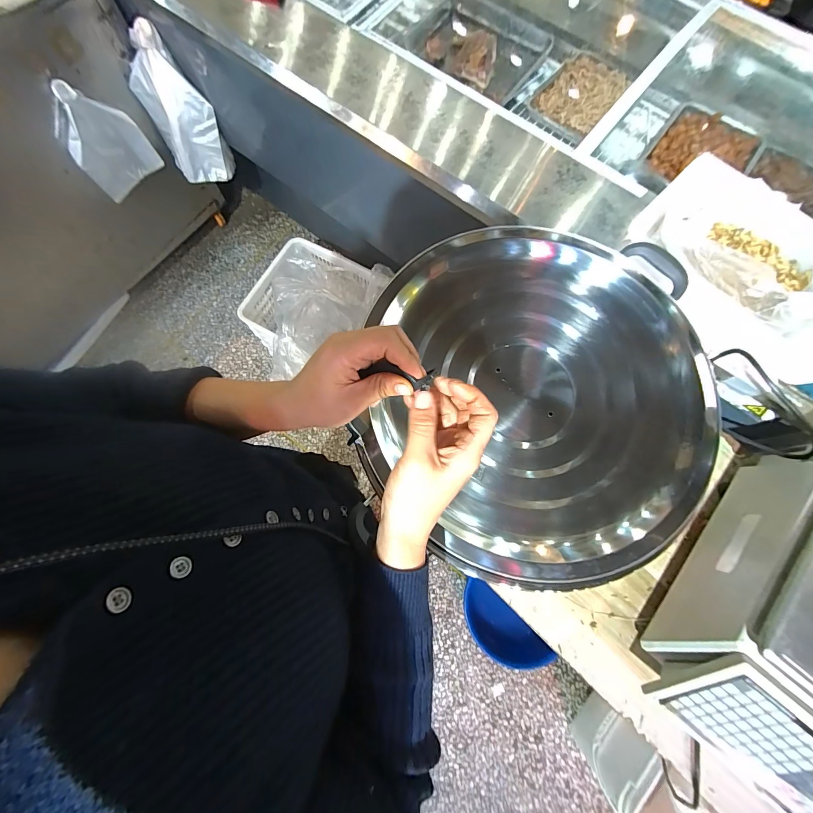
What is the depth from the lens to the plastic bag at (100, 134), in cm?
100.4
